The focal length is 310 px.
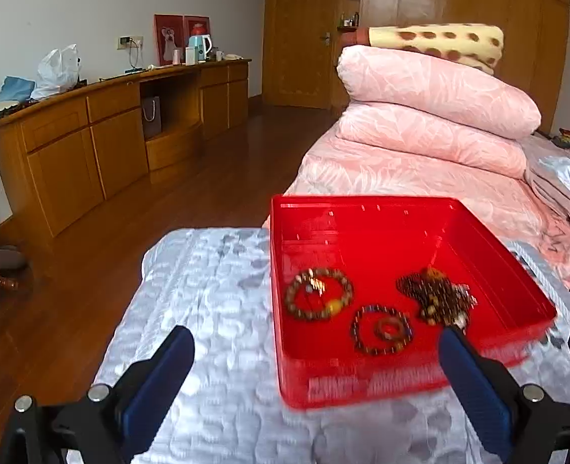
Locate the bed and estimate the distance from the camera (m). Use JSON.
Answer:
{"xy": [414, 177], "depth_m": 0.748}

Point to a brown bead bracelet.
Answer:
(318,295)

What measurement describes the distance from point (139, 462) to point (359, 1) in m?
3.909

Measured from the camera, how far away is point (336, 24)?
3126 mm

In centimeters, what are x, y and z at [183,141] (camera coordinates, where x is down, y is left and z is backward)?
(-59.5, 67.6, -191.2)

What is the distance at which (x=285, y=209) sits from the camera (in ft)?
1.203

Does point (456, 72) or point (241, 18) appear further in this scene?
point (241, 18)

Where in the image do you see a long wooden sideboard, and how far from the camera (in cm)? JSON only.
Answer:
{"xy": [113, 131], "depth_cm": 138.2}

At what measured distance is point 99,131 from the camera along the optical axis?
129.2cm

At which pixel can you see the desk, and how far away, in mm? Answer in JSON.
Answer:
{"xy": [214, 298], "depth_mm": 310}

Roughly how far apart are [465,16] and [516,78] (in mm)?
848

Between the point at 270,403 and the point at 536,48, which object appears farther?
the point at 536,48

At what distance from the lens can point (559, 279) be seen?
1.040 feet

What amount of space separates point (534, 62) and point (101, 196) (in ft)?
13.006

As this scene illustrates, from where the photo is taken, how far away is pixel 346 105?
3609 mm

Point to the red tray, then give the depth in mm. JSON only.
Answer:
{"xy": [365, 383], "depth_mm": 188}

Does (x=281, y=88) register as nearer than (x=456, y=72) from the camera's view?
No

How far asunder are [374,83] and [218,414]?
0.883m

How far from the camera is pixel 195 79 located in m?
1.960

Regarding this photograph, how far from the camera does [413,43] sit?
2.459 ft

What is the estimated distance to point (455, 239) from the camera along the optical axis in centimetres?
37.2

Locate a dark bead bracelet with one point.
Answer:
(382, 328)

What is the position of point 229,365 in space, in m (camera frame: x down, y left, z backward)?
(0.112, 0.049, -0.243)
